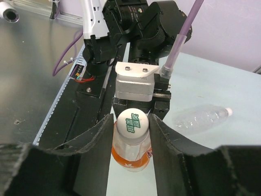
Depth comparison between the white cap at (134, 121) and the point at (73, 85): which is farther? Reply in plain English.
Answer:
The point at (73, 85) is deeper.
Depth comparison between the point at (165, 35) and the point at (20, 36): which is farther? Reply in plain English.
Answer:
The point at (20, 36) is deeper.
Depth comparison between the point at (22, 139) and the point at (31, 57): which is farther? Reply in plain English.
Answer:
The point at (31, 57) is deeper.
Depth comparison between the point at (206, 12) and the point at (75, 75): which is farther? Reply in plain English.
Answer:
The point at (206, 12) is deeper.
